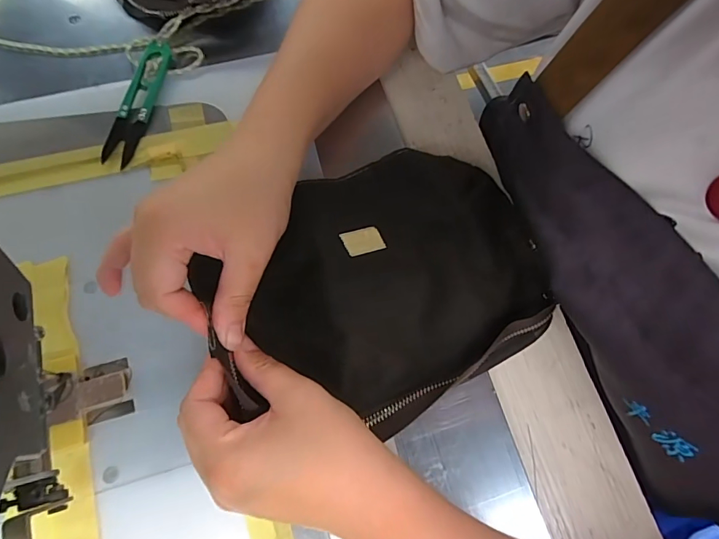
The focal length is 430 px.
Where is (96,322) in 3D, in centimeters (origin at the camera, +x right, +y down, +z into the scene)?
(-17.0, 3.4, 27.7)

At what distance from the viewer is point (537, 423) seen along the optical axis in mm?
279

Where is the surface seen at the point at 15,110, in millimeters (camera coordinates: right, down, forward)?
(-255, -118, 318)

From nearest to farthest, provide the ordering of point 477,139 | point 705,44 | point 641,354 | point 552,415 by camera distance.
point 705,44 → point 641,354 → point 552,415 → point 477,139

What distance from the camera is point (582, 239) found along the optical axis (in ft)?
0.82

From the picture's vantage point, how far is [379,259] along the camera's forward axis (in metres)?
0.29

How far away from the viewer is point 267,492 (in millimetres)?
194

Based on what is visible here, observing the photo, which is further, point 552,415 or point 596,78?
point 552,415

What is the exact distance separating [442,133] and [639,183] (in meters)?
0.16

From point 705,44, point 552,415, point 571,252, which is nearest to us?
point 705,44

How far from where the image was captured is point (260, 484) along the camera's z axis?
0.19 meters

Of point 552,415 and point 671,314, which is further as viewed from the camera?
point 552,415

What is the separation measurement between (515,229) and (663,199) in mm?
104

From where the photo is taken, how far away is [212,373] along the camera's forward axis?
227 mm

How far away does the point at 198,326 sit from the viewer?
22.7cm

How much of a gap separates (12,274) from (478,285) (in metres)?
0.25

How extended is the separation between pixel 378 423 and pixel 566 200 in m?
0.17

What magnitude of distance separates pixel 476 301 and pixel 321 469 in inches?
5.89

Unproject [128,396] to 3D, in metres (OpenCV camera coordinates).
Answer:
(-0.141, 0.078, 0.262)

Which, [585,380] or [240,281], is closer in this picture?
[240,281]

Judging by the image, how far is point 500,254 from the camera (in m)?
0.31

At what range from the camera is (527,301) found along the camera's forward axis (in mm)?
293

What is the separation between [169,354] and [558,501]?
25.8 cm
